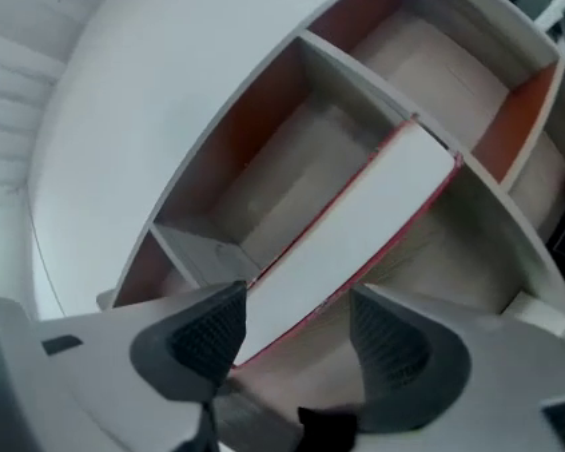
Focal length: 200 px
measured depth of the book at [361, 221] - 12.9 cm
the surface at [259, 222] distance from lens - 35.2 cm
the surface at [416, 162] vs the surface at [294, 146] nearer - The surface at [416, 162]
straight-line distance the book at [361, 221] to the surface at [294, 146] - 22.5 cm
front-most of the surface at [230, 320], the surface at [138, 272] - The surface at [230, 320]
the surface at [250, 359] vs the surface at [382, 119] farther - The surface at [382, 119]
